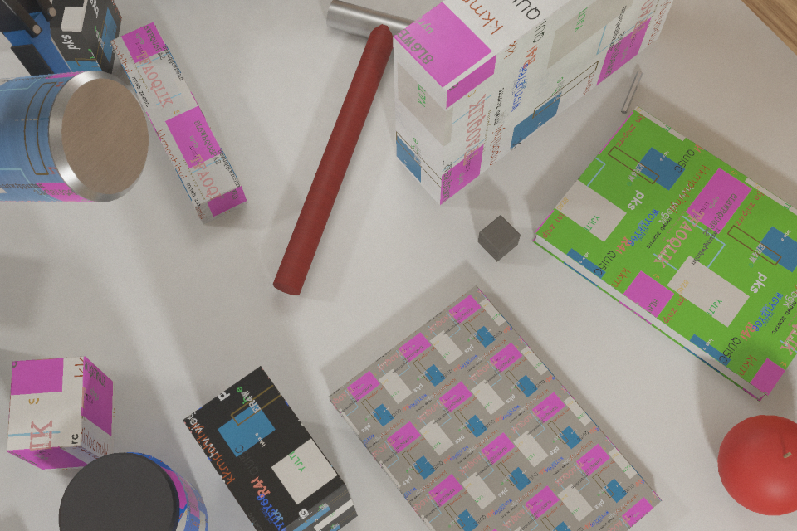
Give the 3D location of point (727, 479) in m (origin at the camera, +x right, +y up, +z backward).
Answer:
(0.250, -0.163, -0.770)

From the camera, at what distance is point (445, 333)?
2.760 ft

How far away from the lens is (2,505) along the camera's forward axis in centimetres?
81.1

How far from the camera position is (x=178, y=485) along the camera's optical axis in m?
0.73

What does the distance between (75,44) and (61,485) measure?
1.237ft

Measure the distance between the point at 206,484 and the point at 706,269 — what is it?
1.476 feet

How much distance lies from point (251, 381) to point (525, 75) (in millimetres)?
324

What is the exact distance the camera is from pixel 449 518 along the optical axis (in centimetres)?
78.8

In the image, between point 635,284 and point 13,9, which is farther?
point 635,284

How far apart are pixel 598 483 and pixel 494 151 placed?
11.62 inches

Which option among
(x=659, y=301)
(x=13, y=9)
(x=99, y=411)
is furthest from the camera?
(x=659, y=301)

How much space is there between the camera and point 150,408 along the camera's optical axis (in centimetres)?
83.8

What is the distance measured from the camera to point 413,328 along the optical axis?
2.820 ft

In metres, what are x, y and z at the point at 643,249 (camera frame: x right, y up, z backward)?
(0.208, 0.014, -0.860)

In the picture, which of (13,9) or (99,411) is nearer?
(13,9)

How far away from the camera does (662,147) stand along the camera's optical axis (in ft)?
2.94

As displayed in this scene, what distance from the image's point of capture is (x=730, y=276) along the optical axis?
85.1cm

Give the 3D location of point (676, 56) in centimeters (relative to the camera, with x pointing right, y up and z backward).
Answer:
(26.1, 19.7, -95.2)

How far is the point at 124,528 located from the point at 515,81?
0.44 meters

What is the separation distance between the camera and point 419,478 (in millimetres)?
799

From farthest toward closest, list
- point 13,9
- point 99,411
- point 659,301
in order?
point 659,301 > point 99,411 > point 13,9

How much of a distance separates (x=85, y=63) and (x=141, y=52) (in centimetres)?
5.1
